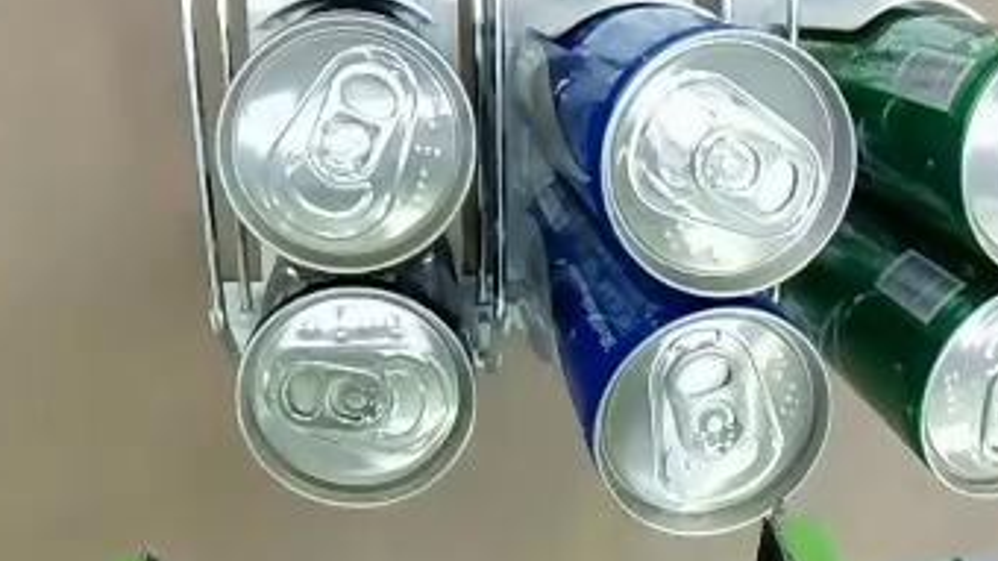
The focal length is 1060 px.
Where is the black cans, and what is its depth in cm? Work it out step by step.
Location: (350, 130)
Edges: (344, 13), (344, 274)
Apparent span = 274 - 13 = 261 px
True span ≈ 5.2 cm
Depth = focal length · true span / apparent span = 1060 · 5.2 / 261 = 21.1 cm
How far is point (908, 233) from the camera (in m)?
0.244
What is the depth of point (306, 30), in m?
0.204
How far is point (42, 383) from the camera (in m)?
0.360
